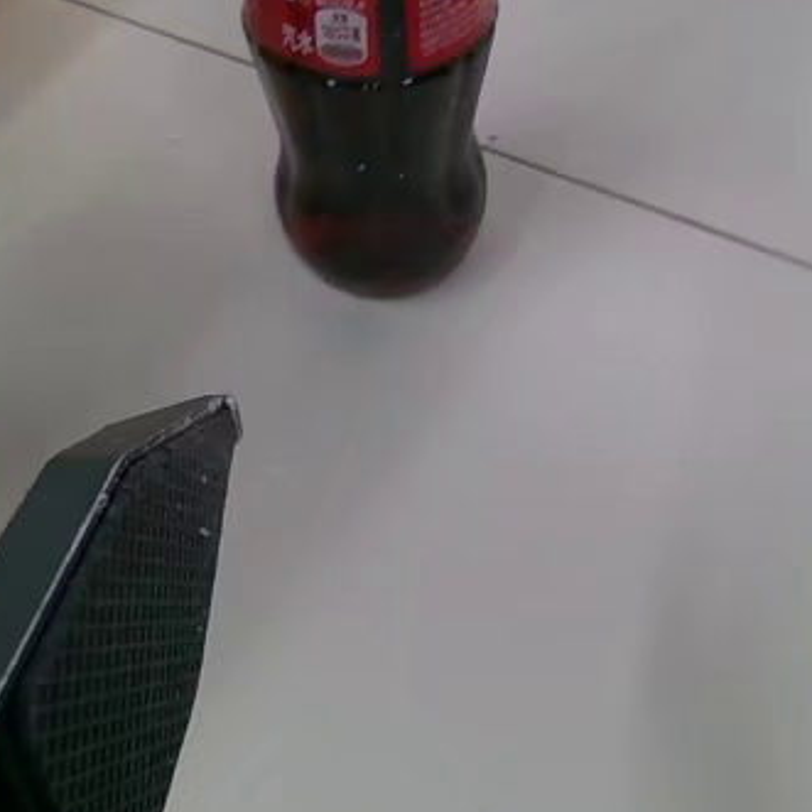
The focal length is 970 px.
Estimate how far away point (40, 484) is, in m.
0.075
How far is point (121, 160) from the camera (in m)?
0.305
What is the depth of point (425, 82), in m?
0.216
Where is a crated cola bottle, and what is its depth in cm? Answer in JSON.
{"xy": [371, 8], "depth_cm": 19.8}
